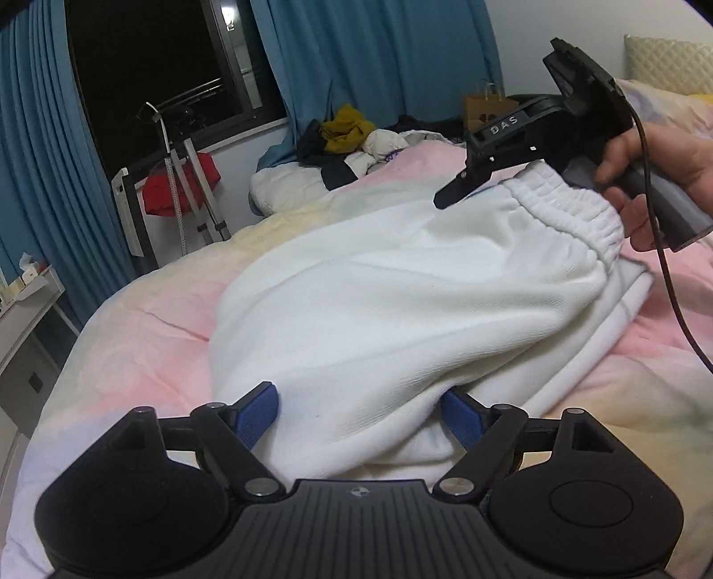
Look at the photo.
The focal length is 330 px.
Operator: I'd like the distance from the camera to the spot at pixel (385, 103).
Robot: 1.56 m
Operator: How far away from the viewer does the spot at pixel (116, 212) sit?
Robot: 1.29 m
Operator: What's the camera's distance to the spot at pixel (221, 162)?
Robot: 1.47 m
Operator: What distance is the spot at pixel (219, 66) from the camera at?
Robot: 1.34 m
